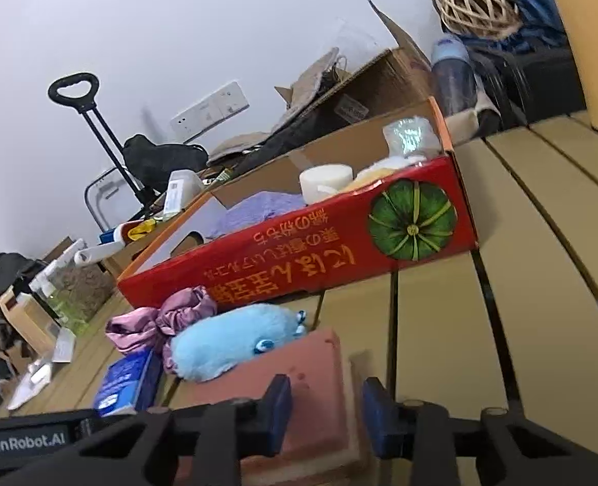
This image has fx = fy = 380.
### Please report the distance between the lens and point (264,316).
I'd say 0.220 m.

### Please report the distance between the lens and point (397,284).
I'd say 0.254 m.

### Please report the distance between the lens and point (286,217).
I'd say 0.257 m.

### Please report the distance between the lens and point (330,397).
I'd say 0.133 m.

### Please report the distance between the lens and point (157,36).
I'd say 0.976 m.

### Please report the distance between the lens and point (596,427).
I'd say 0.098 m.

